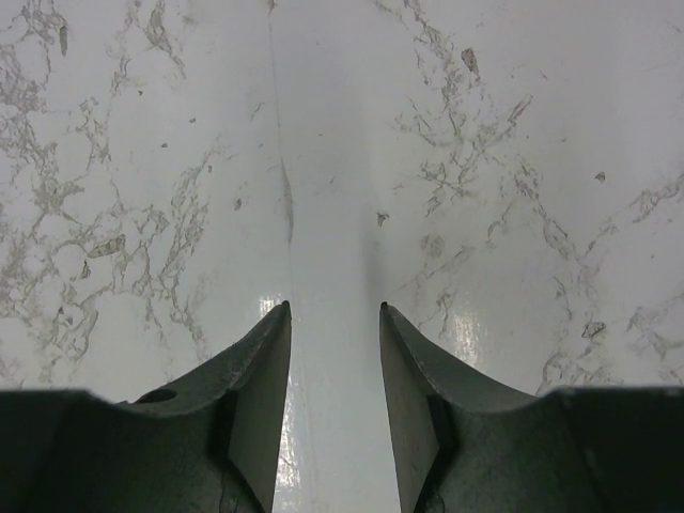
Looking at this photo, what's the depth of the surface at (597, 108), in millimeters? 224 mm
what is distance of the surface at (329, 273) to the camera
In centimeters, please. 23.7 cm
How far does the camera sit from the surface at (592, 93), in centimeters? 22.4 cm
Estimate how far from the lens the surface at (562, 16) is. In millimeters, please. 228 mm
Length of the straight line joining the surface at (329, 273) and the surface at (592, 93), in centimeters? 17.4 cm
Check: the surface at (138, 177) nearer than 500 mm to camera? Yep
